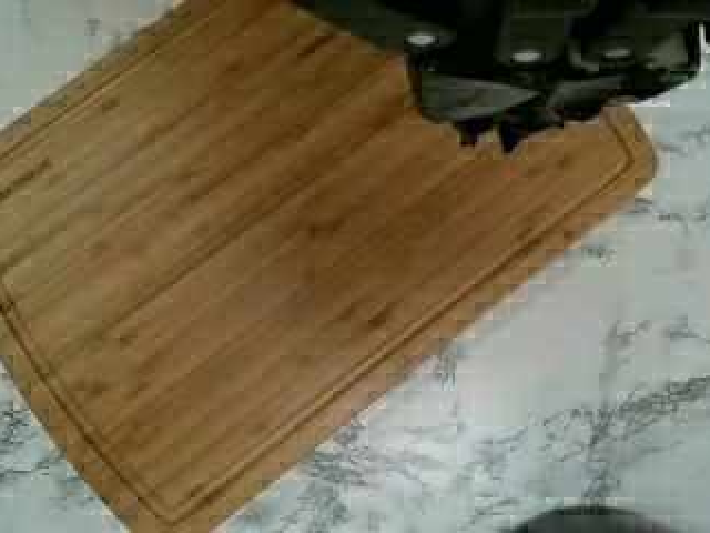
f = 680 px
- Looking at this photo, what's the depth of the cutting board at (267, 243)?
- 0.441 m
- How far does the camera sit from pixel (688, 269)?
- 0.439 m
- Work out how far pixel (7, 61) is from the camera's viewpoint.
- 0.488 m
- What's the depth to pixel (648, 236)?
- 0.444 m
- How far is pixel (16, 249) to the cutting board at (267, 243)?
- 0.164 m
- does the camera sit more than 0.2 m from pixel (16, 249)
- Yep
